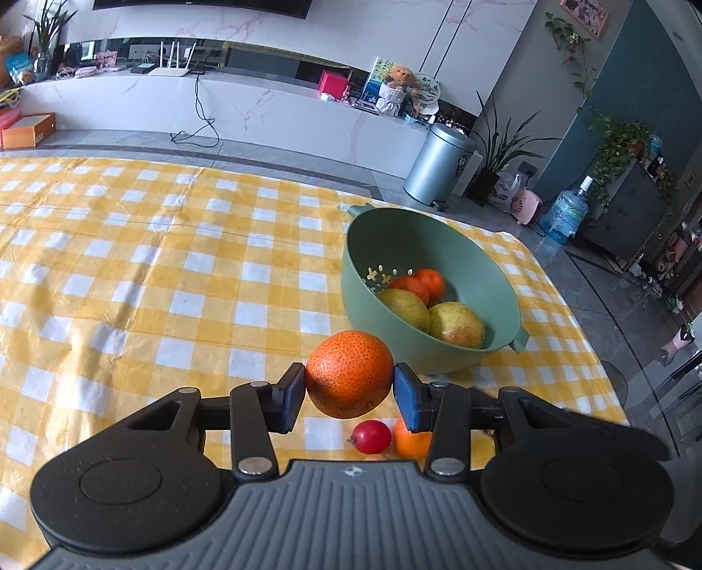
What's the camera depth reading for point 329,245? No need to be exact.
0.4 m.
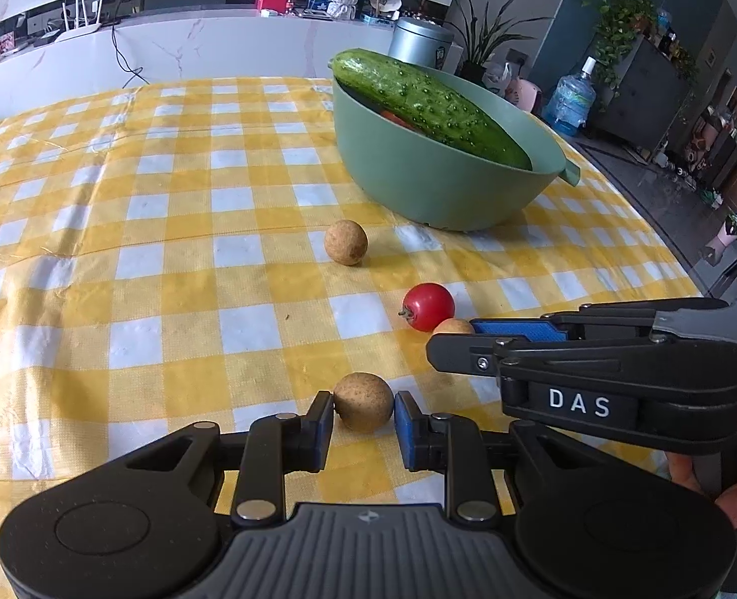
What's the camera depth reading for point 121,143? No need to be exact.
0.3 m.
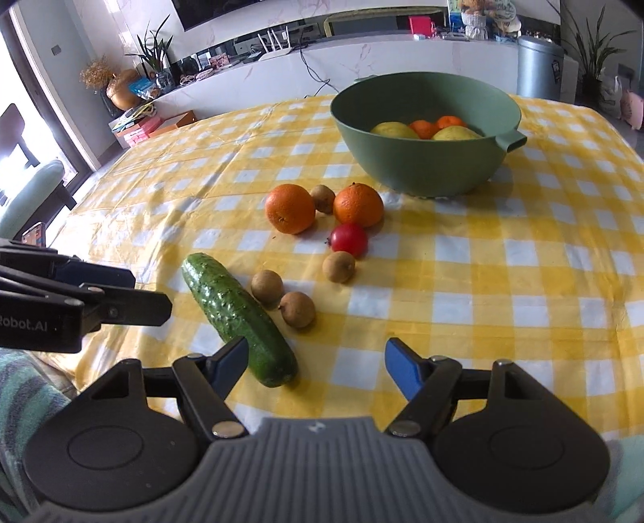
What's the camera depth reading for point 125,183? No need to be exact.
0.5 m.
